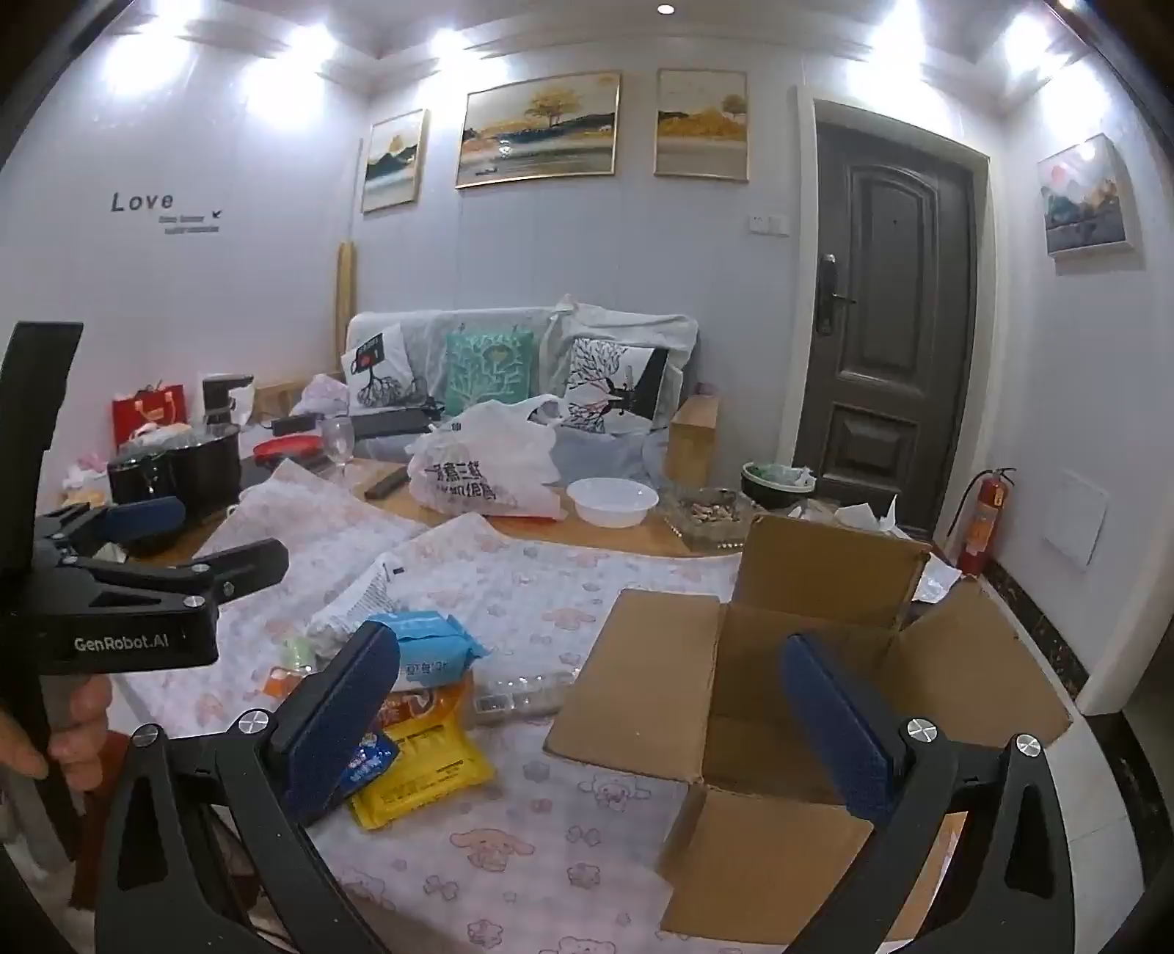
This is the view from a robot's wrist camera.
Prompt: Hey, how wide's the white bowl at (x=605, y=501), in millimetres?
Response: 124 mm

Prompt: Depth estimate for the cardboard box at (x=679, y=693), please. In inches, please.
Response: 8.4 in

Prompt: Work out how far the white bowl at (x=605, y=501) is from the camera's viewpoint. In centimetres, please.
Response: 67.9 cm

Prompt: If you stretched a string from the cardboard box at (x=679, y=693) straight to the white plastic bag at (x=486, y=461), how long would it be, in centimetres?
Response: 44.8 cm

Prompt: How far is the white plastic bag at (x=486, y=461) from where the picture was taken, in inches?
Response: 23.4 in

